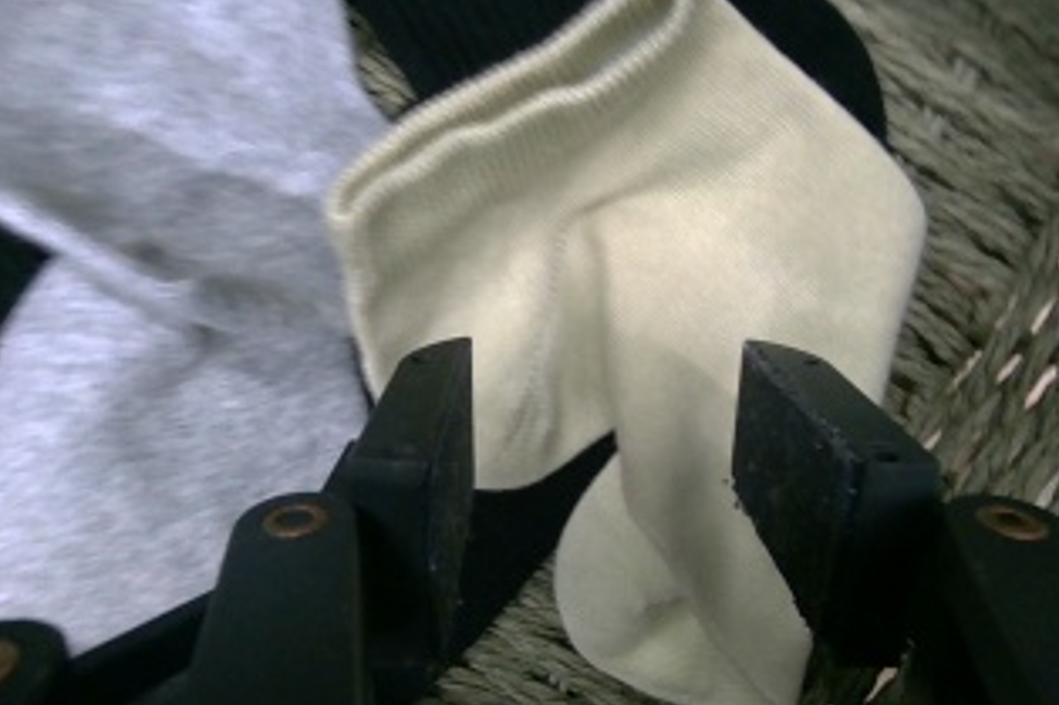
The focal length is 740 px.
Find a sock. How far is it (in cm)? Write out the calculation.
Pixel: (635, 210)
Endpoints: (507, 485), (901, 179)
Size in the image = sqrt((901 - 507)^2 + (485 - 179)^2) = 499 px
Physical size ≈ 8.5 cm
Depth = focal length * physical size / size in the image = 740 * 8.5 / 499 = 12.6 cm
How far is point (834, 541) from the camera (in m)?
0.073
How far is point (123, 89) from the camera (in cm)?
11.5
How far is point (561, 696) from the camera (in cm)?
15.9
